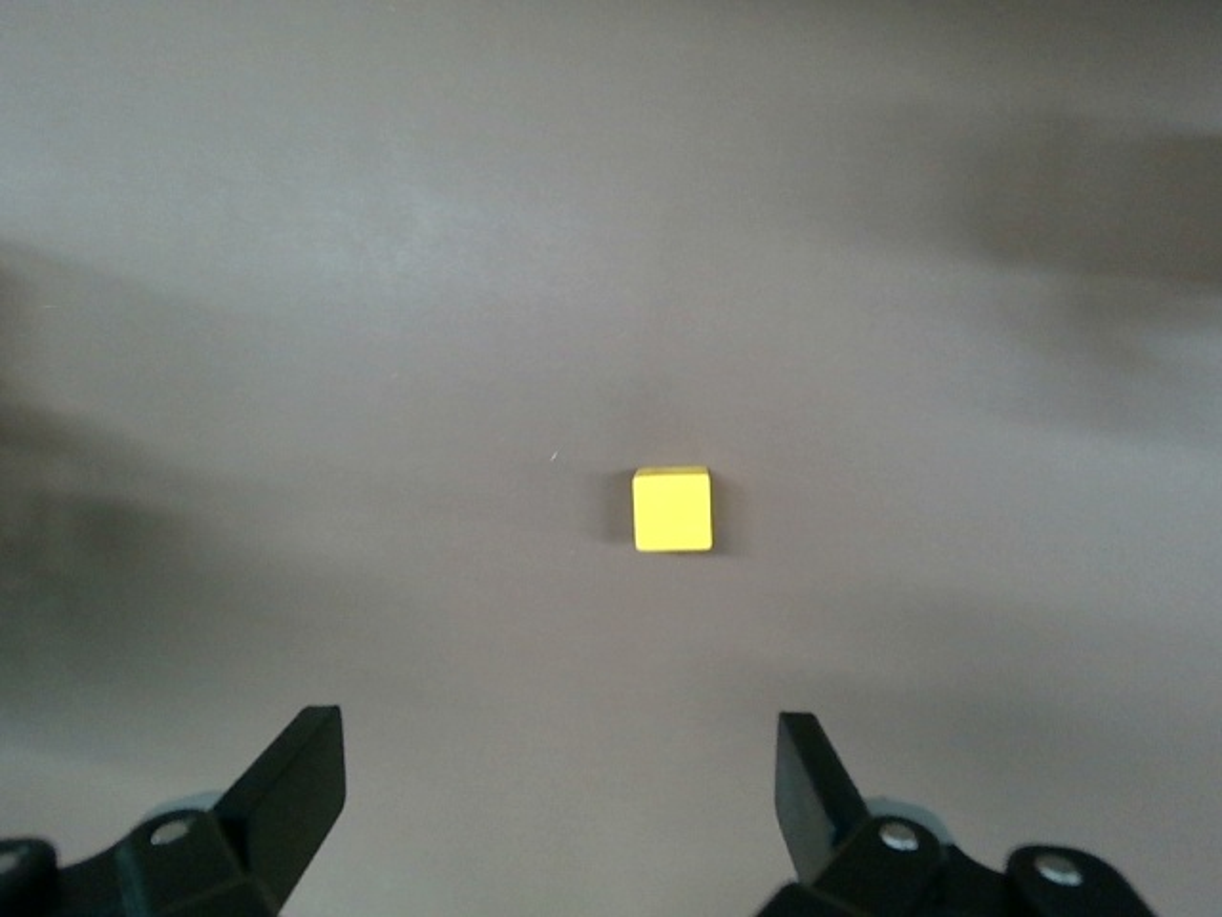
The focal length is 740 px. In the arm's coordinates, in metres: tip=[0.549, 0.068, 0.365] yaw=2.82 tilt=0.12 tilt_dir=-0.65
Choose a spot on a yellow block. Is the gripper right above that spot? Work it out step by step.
Yellow block: at (673, 497)
Spot straight below the gripper: (649, 514)
Gap right in the picture ≈ 0.015 m
Gap up in the picture ≈ 0.010 m
Picture right, in the arm's axes = (cos(yaw), sin(yaw)) = (cos(2.82), sin(2.82)) = (-0.949, 0.316)
Picture up, in the arm's axes = (-sin(yaw), cos(yaw)) = (-0.316, -0.949)
Move = gap right × picture right + gap up × picture up = 0.015 × (-0.949, 0.316) + 0.010 × (-0.316, -0.949) = (-0.017, -0.005) m
Target = tip + move = (0.549, 0.068) + (-0.017, -0.005) = (0.532, 0.063) m
Distance to move = √((-0.017)² + (-0.005)²) = 0.018 m
Lined up (within 0.02 m)? 0.018 < 0.02, so yes
